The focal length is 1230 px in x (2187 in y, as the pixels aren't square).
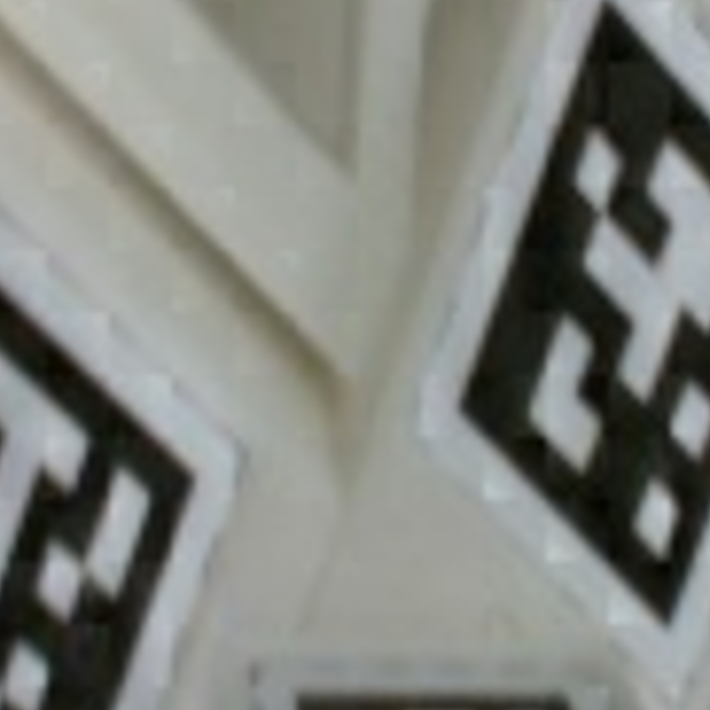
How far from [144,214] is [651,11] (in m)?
0.04

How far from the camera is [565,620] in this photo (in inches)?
3.92

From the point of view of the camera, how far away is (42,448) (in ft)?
0.31

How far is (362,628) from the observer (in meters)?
0.10

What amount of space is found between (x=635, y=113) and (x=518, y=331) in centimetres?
1.3

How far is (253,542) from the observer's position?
96mm

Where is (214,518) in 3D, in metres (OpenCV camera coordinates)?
(-0.011, 0.007, 0.096)

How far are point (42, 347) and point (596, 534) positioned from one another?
44 millimetres

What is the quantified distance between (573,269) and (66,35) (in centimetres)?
4.1

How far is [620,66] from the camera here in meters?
0.10

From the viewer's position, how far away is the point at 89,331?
9.3 centimetres

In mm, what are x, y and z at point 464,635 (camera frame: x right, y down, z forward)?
(9, 13, 99)

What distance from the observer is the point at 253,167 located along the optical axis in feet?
0.33

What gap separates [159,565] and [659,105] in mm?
44

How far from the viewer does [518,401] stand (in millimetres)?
97

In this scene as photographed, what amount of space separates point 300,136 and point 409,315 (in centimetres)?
1.3

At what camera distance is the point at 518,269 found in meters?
0.10

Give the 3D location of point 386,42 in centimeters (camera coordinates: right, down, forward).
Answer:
(0.3, -1.4, 10.1)
